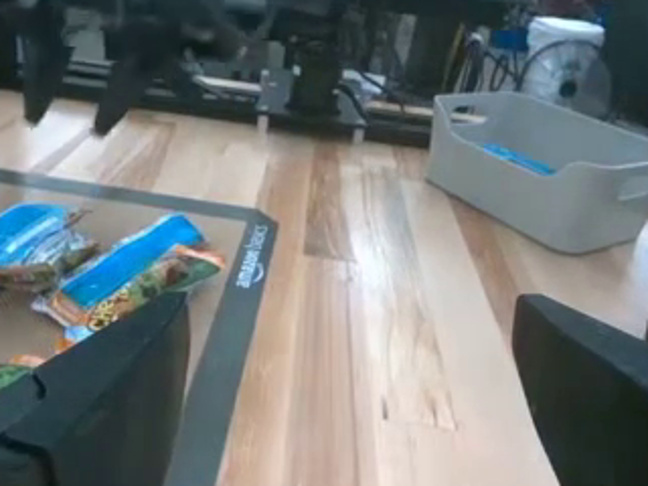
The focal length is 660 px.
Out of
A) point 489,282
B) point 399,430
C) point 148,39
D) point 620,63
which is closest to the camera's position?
point 399,430

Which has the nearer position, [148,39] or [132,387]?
[132,387]

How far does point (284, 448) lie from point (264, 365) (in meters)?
0.062

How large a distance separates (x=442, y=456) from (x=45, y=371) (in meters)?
0.286

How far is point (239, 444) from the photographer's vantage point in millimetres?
315

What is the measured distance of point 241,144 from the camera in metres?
0.682

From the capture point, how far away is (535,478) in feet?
1.076

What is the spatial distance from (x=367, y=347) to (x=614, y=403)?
1.049 feet

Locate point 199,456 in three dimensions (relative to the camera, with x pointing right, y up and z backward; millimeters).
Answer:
(-57, -97, -304)

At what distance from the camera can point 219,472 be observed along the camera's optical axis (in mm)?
298

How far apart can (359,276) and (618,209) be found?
0.777 feet

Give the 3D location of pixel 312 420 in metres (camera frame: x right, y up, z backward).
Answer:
(-0.006, -0.089, -0.338)

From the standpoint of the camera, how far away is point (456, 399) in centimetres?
37.1

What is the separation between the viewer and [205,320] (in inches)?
15.64

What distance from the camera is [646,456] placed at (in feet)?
0.252

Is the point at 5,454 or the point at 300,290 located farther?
the point at 300,290

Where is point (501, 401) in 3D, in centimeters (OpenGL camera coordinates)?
(9.8, -8.8, -37.6)

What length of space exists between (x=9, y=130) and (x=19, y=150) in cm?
5.8

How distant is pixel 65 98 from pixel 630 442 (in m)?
0.757

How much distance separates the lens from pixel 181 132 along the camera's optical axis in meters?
0.687

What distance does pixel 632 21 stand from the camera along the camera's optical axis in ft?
11.963

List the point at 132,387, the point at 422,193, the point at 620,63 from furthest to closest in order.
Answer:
the point at 620,63 > the point at 422,193 > the point at 132,387

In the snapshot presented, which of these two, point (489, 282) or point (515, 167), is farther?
point (515, 167)
